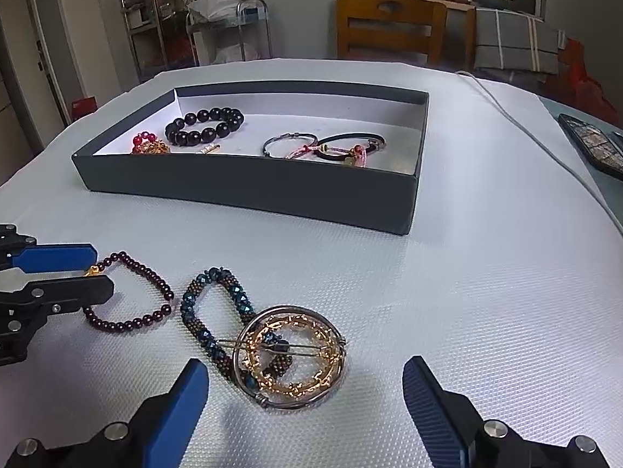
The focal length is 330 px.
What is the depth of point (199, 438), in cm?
12.1
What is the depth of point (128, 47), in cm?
185.3
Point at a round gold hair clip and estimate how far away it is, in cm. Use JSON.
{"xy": [256, 339], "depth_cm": 14.1}
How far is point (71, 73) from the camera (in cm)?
160.4
